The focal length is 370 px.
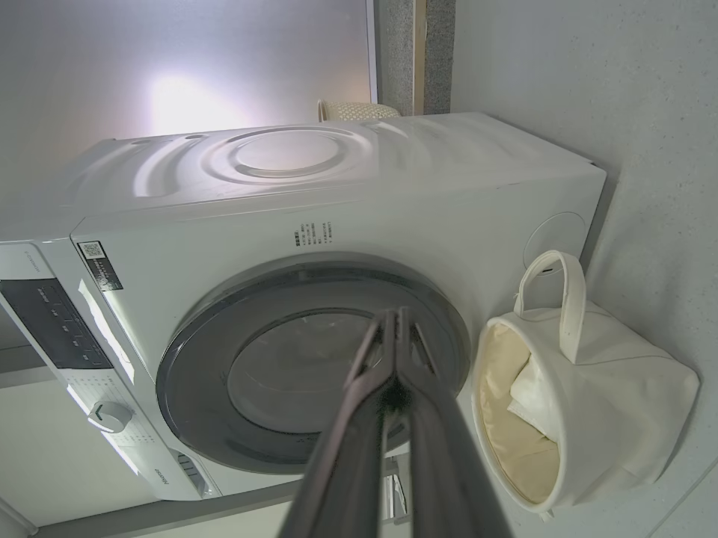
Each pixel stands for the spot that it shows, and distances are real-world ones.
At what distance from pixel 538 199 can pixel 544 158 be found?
8.1 centimetres

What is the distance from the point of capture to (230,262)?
0.480 meters

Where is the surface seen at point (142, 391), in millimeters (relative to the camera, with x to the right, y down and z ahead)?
(-311, 176, 559)

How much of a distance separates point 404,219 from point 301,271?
0.148 m

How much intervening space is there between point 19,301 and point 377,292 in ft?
1.420

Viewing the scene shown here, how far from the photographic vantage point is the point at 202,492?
0.707m

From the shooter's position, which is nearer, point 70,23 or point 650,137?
point 650,137

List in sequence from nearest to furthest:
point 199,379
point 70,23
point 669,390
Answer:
point 669,390
point 199,379
point 70,23

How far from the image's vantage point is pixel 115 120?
3.699 feet

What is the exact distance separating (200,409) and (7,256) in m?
0.302

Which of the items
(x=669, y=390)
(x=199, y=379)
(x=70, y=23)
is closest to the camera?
(x=669, y=390)

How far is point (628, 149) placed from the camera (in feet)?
1.473

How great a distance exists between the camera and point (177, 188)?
21.14 inches

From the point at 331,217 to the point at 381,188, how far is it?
7.5cm

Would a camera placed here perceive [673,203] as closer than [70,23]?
Yes

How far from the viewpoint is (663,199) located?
40.9 cm

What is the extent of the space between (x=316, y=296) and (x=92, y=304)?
0.271 m

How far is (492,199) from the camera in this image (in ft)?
1.569

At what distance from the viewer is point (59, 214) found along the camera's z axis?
48.6 cm

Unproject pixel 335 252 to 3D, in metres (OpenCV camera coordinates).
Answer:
(-0.030, -0.021, 0.486)

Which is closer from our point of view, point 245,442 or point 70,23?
point 245,442

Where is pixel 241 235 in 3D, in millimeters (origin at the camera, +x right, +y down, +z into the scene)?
(-141, -40, 465)

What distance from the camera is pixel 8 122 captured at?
1066 millimetres
